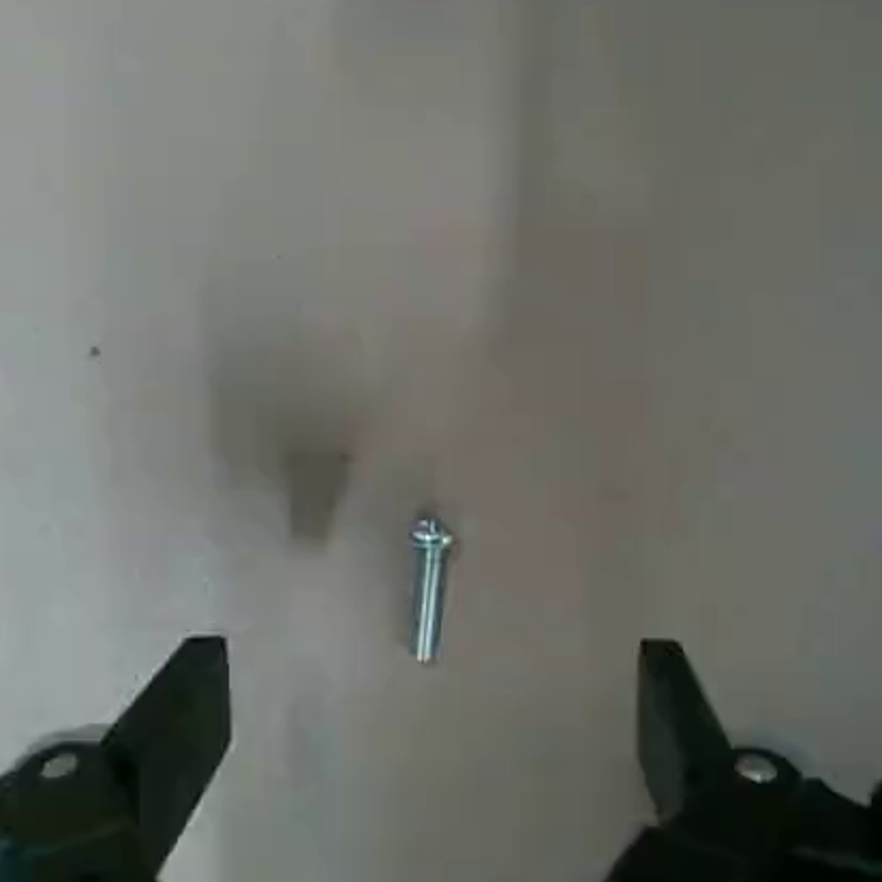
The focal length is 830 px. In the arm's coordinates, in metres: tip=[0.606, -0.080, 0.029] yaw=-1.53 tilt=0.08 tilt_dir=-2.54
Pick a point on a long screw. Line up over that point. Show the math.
Long screw: at (429, 591)
Where the gripper would land: (440, 593)
Gap right in the image ≈ -0.003 m
Gap up in the image ≈ 0.000 m
Image right, in the arm's axes = (cos(yaw), sin(yaw)) = (cos(-1.53), sin(-1.53)) = (0.041, -0.999)
Image up, in the arm's axes = (-sin(yaw), cos(yaw)) = (0.999, 0.041)
Move = gap right × image right + gap up × image up = -0.003 × (0.041, -0.999) + 0.000 × (0.999, 0.041) = (0.000, 0.003) m
Target = tip + move = (0.606, -0.080) + (0.000, 0.003) = (0.606, -0.077) m
Length of the move = √(0.000² + 0.003²) = 0.003 m
Lined up before moving (within 0.02 m)? 0.003 < 0.02, so yes
